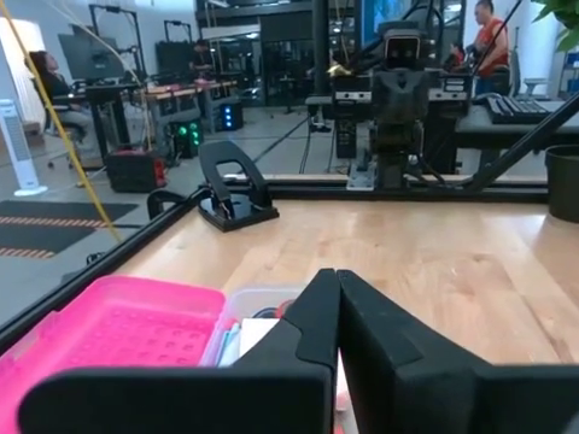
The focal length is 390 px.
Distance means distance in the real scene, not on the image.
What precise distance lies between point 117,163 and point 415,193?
3.600 metres

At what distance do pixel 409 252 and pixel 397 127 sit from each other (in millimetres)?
259

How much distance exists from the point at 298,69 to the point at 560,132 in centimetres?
454.6

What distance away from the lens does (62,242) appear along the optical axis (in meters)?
2.740

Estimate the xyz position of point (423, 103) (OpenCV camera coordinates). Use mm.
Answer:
(174, -148, 501)

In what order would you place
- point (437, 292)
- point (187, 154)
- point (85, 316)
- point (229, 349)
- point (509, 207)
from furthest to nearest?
point (187, 154)
point (509, 207)
point (437, 292)
point (85, 316)
point (229, 349)

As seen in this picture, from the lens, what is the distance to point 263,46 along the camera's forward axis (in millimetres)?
4841

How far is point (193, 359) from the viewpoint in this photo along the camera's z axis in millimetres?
334

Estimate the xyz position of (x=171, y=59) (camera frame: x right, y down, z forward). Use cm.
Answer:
(-138.9, -186.0, 466.2)

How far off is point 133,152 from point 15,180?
1481mm

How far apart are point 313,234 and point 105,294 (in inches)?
11.60

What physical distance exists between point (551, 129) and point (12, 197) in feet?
14.573

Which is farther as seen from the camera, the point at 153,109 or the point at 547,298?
the point at 153,109

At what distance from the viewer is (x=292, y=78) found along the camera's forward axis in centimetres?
494.2

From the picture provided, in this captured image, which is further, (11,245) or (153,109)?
(153,109)

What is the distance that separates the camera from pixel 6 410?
11.02 inches

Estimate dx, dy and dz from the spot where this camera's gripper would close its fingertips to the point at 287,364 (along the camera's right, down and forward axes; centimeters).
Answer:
(-1.4, 0.2, -5.1)

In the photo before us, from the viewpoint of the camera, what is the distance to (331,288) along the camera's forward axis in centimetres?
9.1

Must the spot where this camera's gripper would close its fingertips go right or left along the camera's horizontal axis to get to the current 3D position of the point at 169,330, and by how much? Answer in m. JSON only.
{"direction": "left", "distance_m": 0.127}

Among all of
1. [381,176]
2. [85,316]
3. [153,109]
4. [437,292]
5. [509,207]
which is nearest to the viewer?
[85,316]

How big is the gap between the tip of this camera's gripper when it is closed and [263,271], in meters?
0.383

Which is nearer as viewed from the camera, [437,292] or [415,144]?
[437,292]

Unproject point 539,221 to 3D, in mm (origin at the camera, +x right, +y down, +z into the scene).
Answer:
(378, 6, 574)

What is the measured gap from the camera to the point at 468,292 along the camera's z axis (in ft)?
1.349

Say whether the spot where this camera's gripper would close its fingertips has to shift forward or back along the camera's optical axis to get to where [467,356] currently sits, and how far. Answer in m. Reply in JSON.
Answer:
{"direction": "back", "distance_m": 0.049}

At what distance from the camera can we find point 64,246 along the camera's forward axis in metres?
2.671

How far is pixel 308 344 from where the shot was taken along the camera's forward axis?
6.4cm
